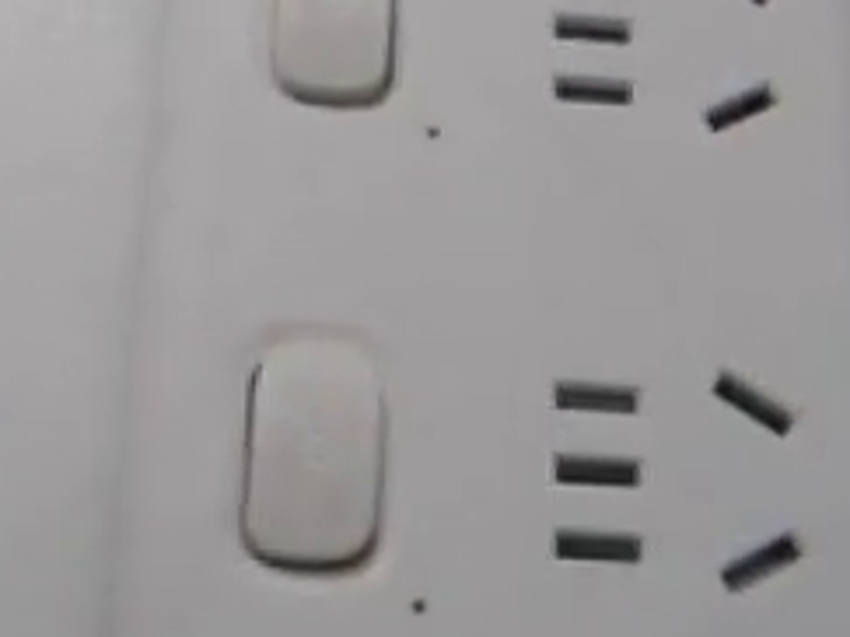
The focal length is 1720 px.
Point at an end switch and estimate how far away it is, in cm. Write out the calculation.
Location: (309, 453)
Edge pixels: (304, 569), (325, 339)
Apparent size = √((325 − 304)² + (569 − 339)²) = 231 px
Actual size ≈ 1.9 cm
Depth = focal length × actual size ÷ apparent size = 1720 × 1.9 ÷ 231 = 14.1 cm
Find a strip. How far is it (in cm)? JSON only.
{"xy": [526, 264], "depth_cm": 15.5}
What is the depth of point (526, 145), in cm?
16.0
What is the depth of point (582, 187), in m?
0.159
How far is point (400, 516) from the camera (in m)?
0.146
